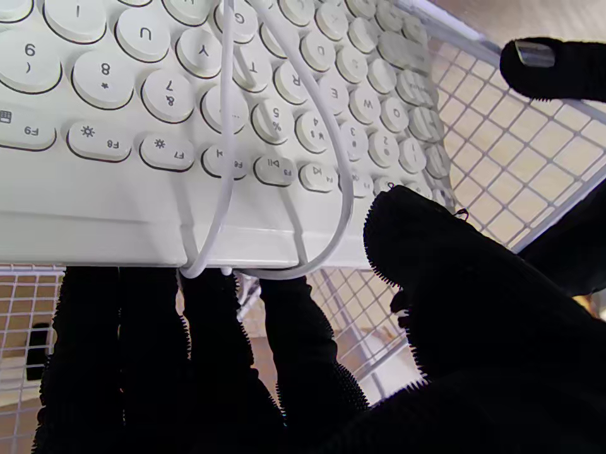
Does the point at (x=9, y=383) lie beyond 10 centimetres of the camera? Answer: Yes
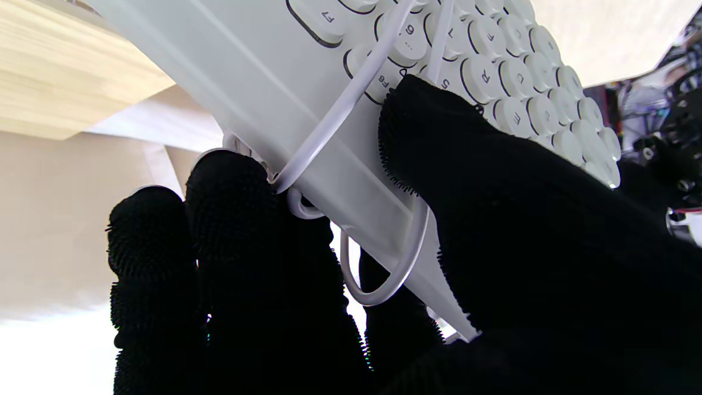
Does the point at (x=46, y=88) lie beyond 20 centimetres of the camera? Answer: Yes
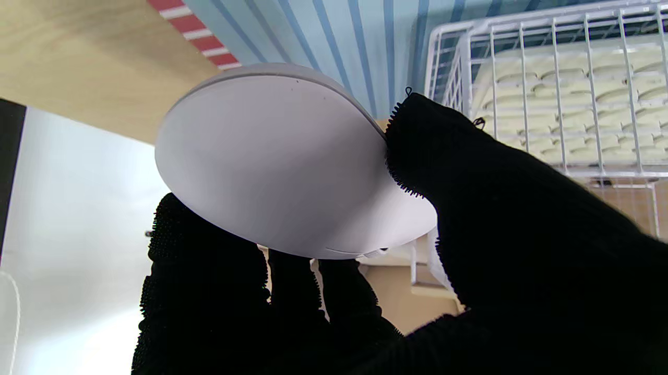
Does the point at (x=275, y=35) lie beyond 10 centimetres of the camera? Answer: Yes
